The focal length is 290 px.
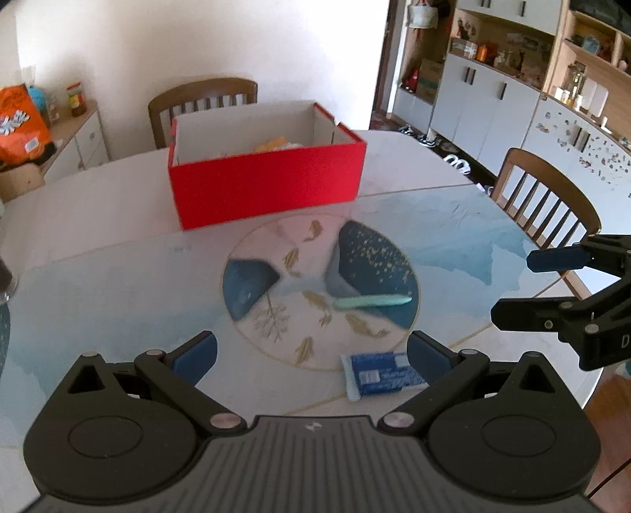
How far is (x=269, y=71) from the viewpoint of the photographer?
1.05 meters

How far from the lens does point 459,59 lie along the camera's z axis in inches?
70.54

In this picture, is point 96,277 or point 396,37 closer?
point 96,277

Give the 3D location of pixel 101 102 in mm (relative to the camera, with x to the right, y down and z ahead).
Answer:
(-858, -651, 843)

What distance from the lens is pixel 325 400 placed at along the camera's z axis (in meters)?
0.26

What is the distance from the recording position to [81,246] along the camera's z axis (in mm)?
358

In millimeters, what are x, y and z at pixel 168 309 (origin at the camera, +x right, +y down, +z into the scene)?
(-164, 54, 307)

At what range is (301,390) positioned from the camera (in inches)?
10.28

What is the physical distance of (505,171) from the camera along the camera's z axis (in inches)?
34.04

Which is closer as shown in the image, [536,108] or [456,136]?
[536,108]

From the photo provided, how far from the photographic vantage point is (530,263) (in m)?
0.19

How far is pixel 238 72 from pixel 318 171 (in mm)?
942

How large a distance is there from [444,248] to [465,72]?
7.602ft

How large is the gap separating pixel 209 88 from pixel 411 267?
1052 mm

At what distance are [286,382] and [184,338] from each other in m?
0.12

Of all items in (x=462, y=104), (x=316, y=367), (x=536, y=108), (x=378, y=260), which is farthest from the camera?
(x=462, y=104)

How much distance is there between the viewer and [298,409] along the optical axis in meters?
0.25

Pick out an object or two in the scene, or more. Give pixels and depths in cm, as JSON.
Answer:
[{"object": "table", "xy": [118, 284], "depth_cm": 32.1}, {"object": "red box", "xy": [268, 190], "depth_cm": 39.9}, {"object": "mint pen", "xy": [373, 302], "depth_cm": 32.9}]
